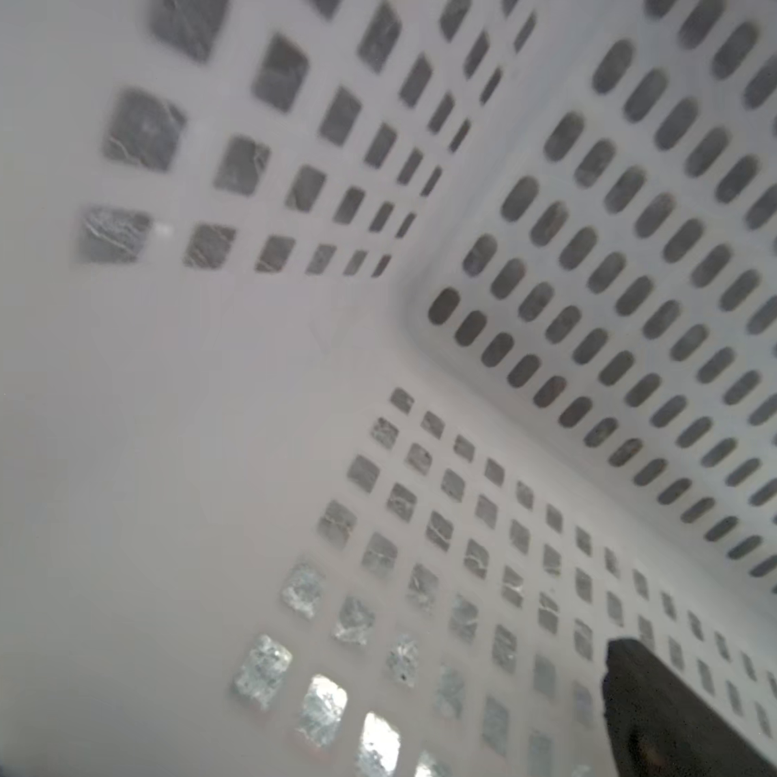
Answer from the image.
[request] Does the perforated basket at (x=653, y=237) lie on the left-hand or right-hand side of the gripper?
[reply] Right
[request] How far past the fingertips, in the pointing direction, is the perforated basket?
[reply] Roughly 8.3 centimetres
